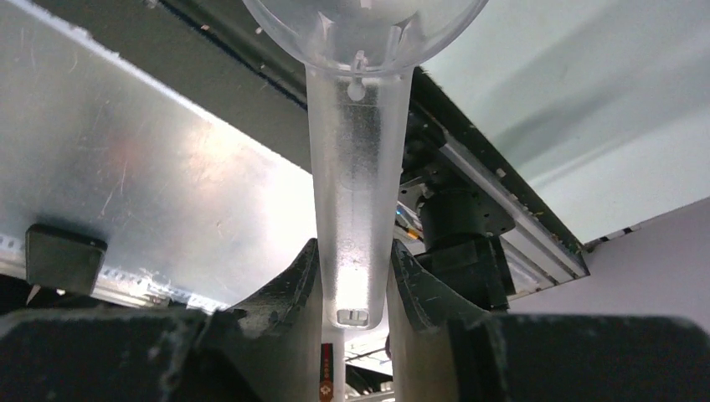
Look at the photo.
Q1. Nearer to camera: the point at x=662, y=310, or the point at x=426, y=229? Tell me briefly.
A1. The closer one is the point at x=426, y=229.

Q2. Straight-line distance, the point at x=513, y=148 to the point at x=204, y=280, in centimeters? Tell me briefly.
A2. About 45.1 cm apart.

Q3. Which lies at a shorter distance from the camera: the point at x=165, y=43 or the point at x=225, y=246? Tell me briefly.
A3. The point at x=165, y=43 is the nearer one.

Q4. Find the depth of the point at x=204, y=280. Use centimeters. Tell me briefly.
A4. I'd say 53.1 cm.

